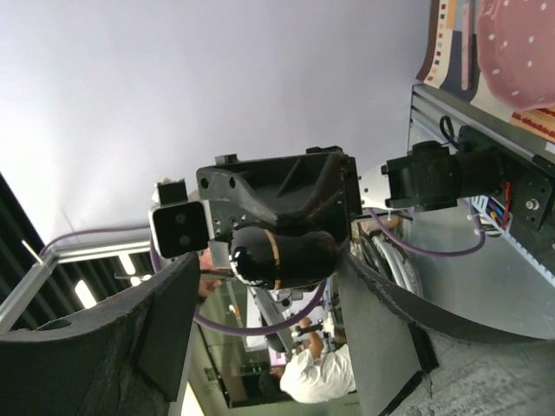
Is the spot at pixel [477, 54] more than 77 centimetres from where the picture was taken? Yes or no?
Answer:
no
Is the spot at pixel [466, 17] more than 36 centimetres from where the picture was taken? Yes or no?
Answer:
yes
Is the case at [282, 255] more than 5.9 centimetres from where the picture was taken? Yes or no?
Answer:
yes
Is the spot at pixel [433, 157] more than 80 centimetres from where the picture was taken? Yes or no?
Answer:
no
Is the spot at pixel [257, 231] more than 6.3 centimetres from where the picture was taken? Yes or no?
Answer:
yes
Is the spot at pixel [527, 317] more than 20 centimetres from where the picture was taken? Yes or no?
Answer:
yes
